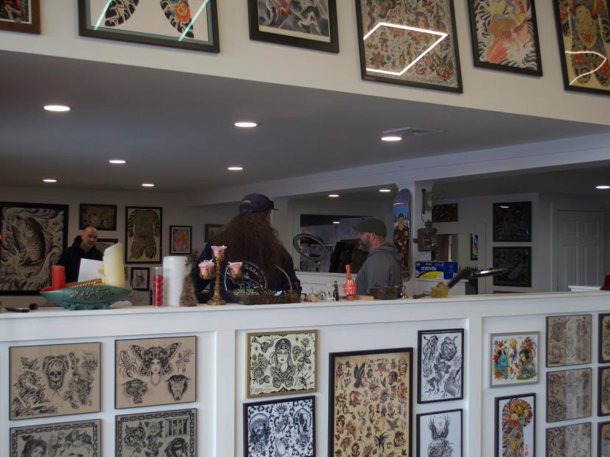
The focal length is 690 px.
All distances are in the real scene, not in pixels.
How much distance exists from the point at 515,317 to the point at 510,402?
0.44m

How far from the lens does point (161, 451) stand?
2.78 metres

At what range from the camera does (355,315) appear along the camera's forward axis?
3.21m

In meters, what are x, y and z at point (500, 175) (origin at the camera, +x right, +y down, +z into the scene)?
(1.69, -0.46, 5.99)

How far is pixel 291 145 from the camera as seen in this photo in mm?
5737

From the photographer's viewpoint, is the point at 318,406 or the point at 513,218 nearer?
the point at 318,406

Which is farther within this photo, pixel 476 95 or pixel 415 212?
pixel 415 212

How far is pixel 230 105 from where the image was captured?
401 cm

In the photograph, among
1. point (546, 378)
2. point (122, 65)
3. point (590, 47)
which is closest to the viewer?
point (122, 65)

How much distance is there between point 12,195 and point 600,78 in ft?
26.7

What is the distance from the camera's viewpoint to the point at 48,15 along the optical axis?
9.28 feet

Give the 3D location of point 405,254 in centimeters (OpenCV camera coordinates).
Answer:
(97, 25, 668)

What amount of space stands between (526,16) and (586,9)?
0.58 meters

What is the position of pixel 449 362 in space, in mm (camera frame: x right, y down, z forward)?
(726, 671, 3473)

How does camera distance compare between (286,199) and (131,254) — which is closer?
(286,199)

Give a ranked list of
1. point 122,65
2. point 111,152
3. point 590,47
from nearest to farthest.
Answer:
point 122,65 → point 590,47 → point 111,152

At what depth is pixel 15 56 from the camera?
2860mm

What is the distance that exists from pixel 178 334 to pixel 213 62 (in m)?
1.27

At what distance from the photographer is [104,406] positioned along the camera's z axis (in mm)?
2686

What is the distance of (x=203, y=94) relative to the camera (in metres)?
3.66

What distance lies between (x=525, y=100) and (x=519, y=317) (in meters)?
1.38

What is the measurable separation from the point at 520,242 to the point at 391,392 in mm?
7572

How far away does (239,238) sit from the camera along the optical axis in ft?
11.6
